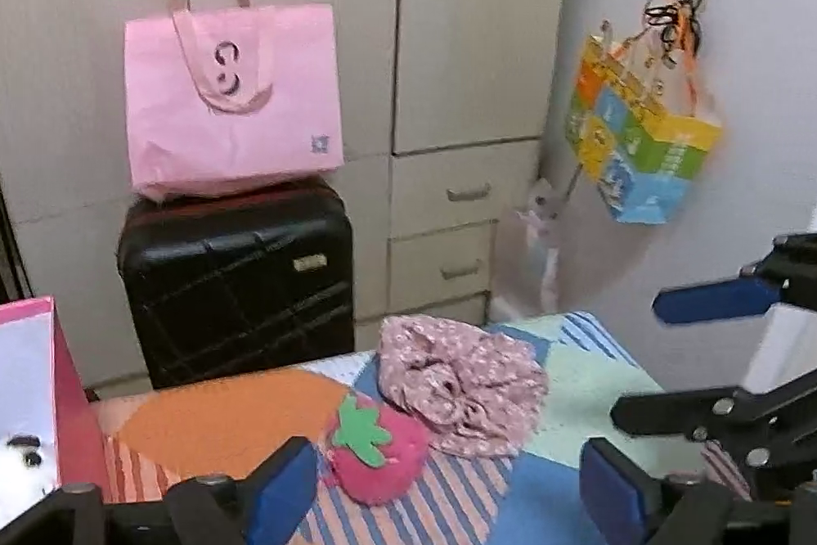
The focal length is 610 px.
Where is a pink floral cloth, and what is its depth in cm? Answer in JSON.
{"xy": [478, 386], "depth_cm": 38.0}
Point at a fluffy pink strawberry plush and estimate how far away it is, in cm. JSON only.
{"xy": [378, 449], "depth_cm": 32.0}
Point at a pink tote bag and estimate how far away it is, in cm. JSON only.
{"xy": [232, 94], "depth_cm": 78.2}
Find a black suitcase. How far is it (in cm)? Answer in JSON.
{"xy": [232, 283], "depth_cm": 82.4}
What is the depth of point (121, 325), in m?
1.013
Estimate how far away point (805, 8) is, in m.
0.606
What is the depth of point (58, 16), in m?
0.683
